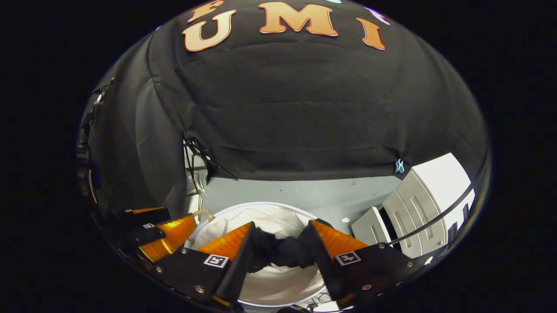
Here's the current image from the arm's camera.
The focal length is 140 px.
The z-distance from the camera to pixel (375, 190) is 107 centimetres.
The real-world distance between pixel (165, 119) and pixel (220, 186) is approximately 79 centimetres.
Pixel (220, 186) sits 115 centimetres from the camera.
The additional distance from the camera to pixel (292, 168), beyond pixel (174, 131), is 44 centimetres.
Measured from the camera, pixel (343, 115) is 71 centimetres away.
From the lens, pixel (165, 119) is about 58 centimetres away.
